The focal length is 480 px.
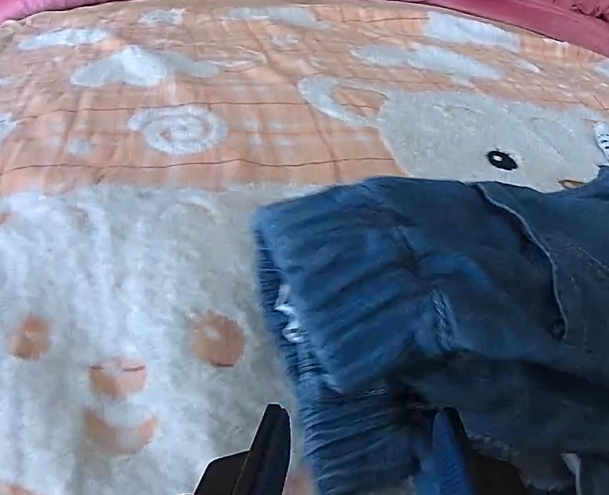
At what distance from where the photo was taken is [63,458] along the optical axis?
0.148 metres

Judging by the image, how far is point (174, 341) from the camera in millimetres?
188

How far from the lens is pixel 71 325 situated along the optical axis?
0.191 meters

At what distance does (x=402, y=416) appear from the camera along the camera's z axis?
14.8cm

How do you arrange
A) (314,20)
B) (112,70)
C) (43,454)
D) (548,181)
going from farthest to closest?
(314,20), (112,70), (548,181), (43,454)

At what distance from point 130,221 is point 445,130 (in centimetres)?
25.2

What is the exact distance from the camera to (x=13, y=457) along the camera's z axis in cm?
14.4

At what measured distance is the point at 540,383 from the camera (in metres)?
0.142

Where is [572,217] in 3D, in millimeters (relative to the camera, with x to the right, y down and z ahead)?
(136, -19, 217)

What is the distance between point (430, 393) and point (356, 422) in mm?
26

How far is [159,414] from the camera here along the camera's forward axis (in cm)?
16.6

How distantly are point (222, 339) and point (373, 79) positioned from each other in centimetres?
33.5

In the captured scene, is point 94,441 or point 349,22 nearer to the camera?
point 94,441

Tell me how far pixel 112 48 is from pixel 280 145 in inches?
11.16

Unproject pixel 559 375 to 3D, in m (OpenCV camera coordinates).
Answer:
(0.087, 0.042, 0.142)

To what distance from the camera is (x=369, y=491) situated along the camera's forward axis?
0.495ft

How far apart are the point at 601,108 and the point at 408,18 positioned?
29.4cm

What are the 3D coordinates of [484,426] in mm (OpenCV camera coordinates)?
(58, 58, 139)

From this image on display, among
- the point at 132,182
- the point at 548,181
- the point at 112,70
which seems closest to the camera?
the point at 132,182

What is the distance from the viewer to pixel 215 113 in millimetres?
352

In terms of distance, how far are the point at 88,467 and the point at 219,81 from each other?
33.6cm

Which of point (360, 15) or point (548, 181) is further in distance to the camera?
point (360, 15)
